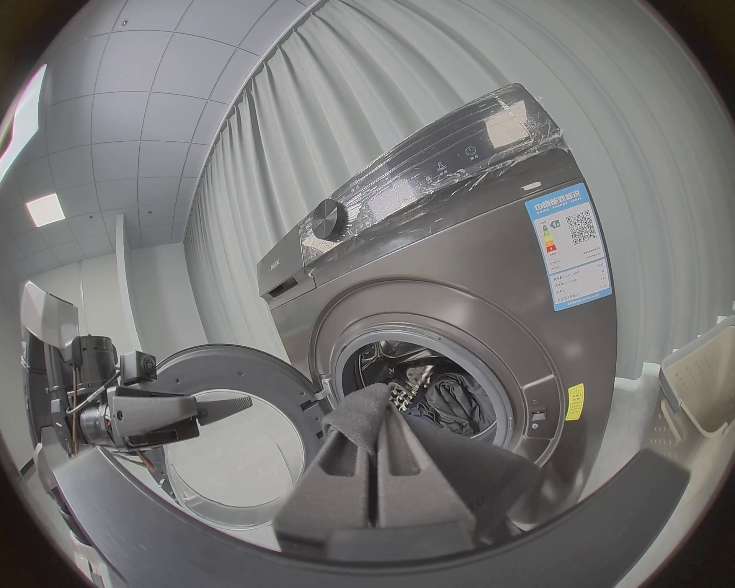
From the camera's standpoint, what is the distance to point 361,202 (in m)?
0.248

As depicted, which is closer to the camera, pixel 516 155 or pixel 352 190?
pixel 516 155

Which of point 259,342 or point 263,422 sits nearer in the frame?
point 263,422

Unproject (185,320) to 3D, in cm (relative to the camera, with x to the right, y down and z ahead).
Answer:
(-339.6, 50.6, 288.1)

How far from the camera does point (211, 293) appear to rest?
2326 millimetres

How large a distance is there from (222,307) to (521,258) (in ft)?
8.998

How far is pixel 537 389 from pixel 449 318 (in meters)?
0.144

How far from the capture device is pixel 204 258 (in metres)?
2.321

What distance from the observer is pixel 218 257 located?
193.3 centimetres

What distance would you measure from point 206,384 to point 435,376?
1.776 ft

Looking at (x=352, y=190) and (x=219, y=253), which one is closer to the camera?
(x=352, y=190)

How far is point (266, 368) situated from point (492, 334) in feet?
1.267

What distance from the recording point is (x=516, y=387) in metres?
0.196

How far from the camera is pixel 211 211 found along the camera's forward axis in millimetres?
1933

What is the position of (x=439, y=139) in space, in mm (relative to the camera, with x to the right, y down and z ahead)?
(79, -169, 178)

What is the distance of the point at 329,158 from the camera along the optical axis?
0.884 meters

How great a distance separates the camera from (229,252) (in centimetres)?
169.9
